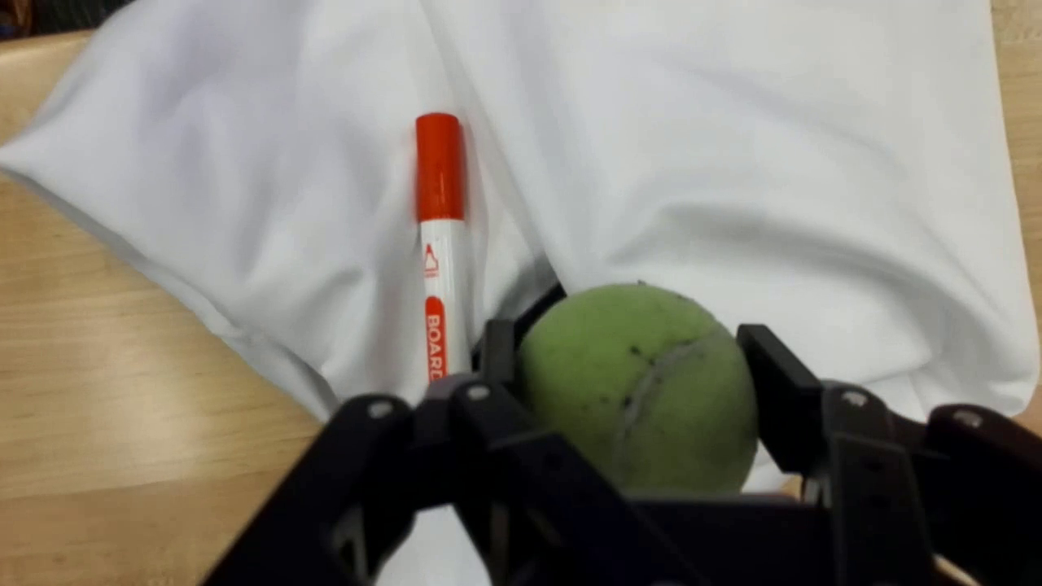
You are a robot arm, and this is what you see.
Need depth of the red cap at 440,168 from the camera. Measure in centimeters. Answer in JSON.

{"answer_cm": 20.7}

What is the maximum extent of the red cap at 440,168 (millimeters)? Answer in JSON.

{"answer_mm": 37}

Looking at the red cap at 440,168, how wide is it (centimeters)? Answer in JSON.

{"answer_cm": 1.5}

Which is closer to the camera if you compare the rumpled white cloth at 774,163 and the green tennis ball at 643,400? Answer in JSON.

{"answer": "green tennis ball"}

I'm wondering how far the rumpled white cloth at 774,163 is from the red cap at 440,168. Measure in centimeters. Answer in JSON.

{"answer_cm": 11.3}

